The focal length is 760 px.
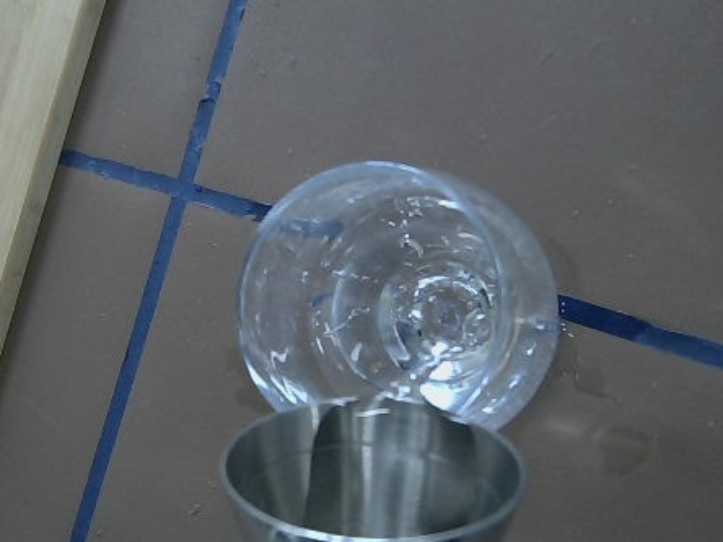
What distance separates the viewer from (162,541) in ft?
1.291

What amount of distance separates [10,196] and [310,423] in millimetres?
299

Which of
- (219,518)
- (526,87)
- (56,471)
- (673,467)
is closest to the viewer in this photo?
(673,467)

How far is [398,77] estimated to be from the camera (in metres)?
0.380

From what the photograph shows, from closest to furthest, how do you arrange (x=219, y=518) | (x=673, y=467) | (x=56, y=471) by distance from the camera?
(x=673, y=467)
(x=219, y=518)
(x=56, y=471)

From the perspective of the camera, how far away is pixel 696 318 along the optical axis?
0.332m

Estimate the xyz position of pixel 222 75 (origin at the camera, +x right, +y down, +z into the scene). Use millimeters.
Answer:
(-75, -104, 408)

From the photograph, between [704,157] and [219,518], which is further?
[219,518]

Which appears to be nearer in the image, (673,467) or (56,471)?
(673,467)

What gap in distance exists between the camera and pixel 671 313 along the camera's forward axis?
335mm

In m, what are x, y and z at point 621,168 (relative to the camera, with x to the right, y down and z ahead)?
(0.114, -0.045, 0.346)

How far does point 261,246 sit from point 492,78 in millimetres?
204

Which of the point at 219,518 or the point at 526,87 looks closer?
the point at 526,87

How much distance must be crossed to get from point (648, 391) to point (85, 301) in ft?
0.968

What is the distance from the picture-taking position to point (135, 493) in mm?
400

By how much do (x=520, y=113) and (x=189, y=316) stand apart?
19.5 centimetres

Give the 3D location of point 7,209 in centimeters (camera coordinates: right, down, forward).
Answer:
(-20.2, -3.6, 42.2)

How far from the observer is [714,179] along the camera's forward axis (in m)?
0.335

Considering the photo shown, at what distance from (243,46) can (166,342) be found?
0.163 metres

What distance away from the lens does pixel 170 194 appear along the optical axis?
0.411 m

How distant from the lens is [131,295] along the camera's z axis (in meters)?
0.412

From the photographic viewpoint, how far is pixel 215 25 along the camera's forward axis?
0.412m

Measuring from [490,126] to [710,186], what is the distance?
3.85 inches
